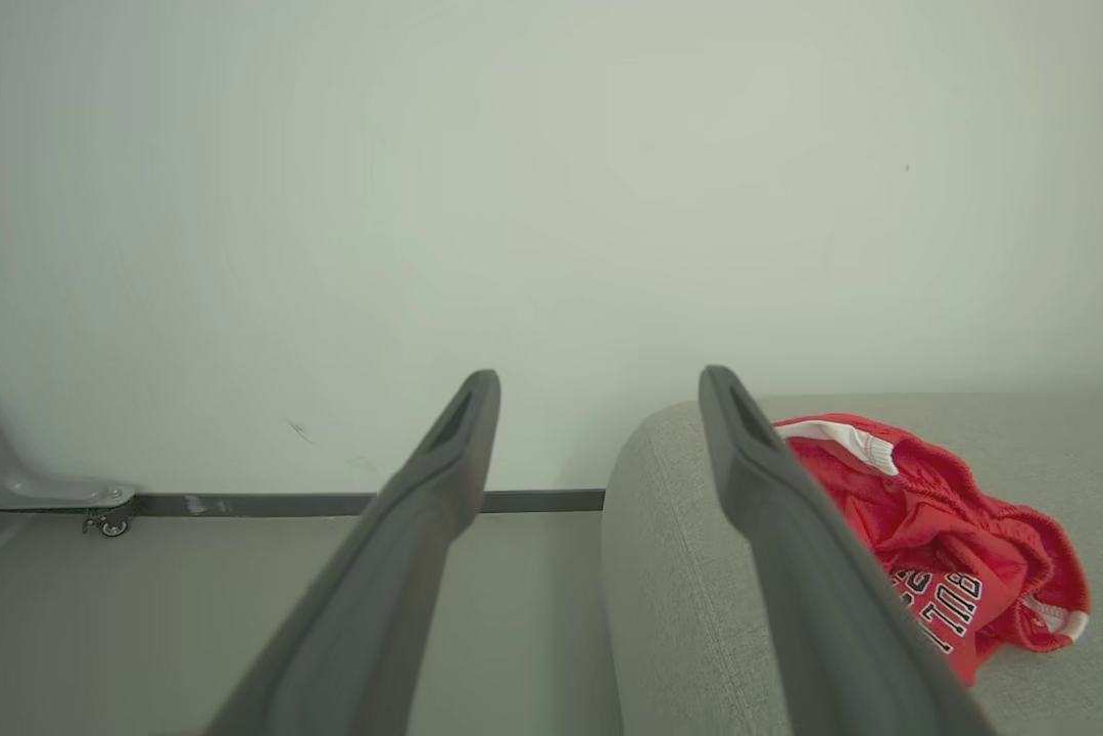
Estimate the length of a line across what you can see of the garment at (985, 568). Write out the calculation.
Physical span: about 15.8 cm
Edge pixels: (877, 422), (1047, 652)
Span in the image = sqrt((1047 - 877)^2 + (652 - 422)^2) = 286 px
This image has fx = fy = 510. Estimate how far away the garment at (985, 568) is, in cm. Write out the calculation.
Distance = focal length * physical span / span in the image = 510 * 15.8 / 286 = 28.2 cm
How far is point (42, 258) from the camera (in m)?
0.65
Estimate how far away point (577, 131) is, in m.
0.61
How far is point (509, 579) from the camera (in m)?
0.80
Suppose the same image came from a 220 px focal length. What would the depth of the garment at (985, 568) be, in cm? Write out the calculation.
Distance = focal length * physical span / span in the image = 220 * 15.8 / 286 = 12.2 cm
